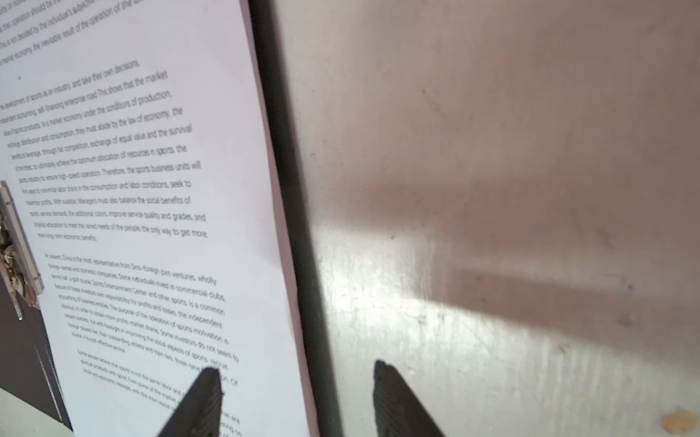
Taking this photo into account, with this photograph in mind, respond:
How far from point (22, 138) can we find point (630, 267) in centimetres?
25.5

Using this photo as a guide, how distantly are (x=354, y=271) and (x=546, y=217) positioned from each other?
56mm

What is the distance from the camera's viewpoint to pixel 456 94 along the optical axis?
93 millimetres

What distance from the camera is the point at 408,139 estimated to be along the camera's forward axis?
0.332 feet

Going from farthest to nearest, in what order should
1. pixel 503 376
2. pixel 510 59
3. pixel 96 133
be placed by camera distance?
1. pixel 96 133
2. pixel 503 376
3. pixel 510 59

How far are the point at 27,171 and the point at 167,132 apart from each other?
0.117m

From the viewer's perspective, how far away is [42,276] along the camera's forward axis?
203mm

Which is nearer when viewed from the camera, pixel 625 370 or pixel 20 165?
pixel 625 370

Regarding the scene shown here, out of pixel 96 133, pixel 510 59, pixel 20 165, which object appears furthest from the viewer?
pixel 20 165

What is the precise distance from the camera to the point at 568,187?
0.093 metres

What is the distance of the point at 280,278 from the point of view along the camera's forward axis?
134 millimetres

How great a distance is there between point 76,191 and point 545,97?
0.645 ft

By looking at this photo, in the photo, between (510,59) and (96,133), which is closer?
(510,59)

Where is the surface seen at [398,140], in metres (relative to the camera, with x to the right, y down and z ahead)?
(0.013, -0.021, 0.102)

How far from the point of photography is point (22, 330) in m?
0.246

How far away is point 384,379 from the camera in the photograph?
92mm

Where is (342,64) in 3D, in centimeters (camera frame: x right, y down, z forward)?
(-0.3, -4.2, 9.9)

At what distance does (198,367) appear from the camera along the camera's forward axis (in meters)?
0.170

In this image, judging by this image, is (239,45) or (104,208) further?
(104,208)

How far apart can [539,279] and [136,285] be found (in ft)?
0.548

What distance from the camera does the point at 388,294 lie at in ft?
0.397

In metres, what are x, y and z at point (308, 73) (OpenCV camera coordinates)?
(-0.013, -0.041, 0.104)

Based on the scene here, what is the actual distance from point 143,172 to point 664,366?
173 millimetres
